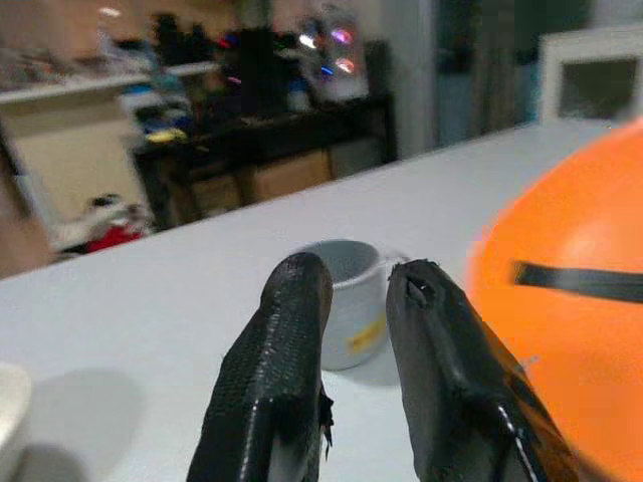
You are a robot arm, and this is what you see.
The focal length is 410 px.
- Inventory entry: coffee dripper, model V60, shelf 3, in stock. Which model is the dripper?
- Model V60.
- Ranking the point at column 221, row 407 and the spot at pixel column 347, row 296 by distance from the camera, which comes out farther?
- The spot at pixel column 347, row 296
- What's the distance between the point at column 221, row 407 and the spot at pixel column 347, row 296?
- 23.8 cm
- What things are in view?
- There's a light grey mug, a large orange object, part of a white object and a white table, with a cluttered dark desk in the background.
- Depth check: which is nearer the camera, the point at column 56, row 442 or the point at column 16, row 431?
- The point at column 16, row 431
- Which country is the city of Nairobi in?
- Nairobi is in Kenya.
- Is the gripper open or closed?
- The gripper is partly open, with a gap between its two dark fingers.
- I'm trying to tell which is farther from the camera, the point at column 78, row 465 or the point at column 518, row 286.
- The point at column 78, row 465
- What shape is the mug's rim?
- The rim is round, and looks oval from this angle.
